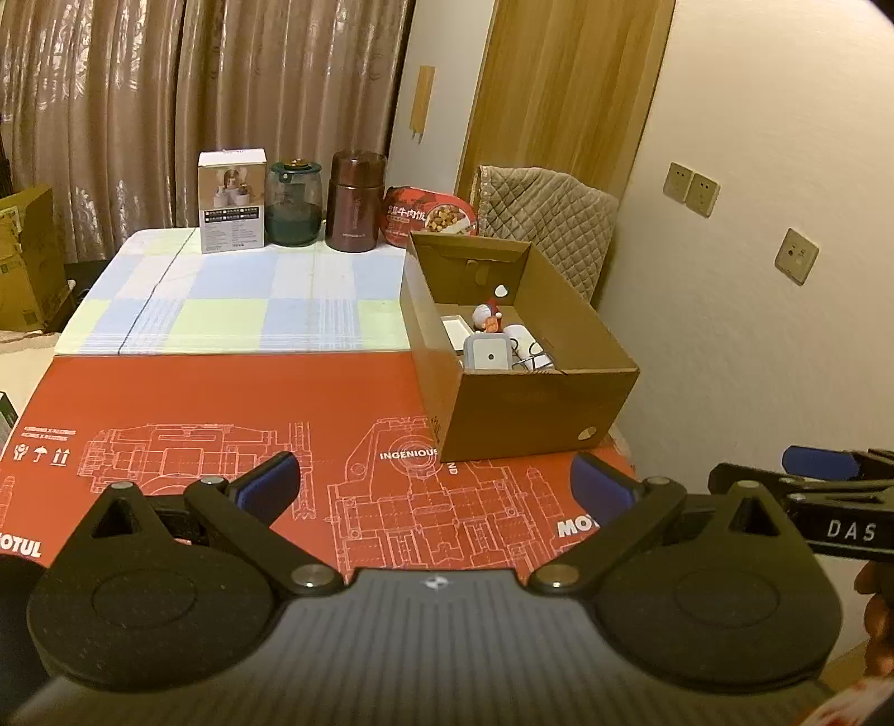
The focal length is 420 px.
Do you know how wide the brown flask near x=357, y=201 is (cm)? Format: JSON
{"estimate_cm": 11}
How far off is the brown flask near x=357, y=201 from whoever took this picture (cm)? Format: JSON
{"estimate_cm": 76}
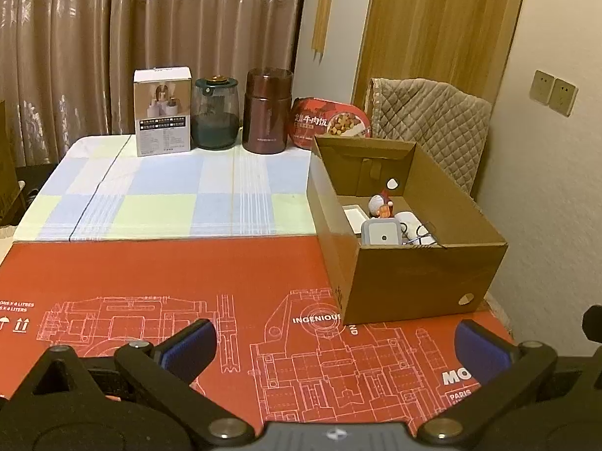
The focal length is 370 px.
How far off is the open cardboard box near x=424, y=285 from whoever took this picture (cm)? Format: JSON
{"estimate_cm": 46}
